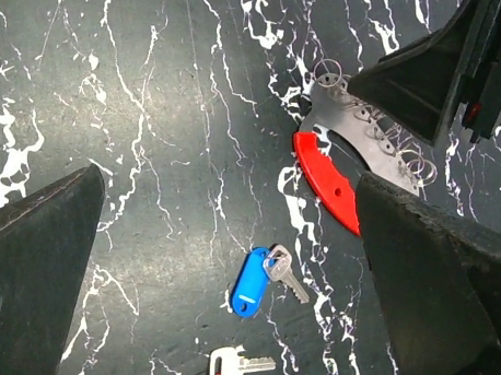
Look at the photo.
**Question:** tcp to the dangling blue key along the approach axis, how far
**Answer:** 3 cm

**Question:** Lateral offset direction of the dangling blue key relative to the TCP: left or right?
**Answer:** Right

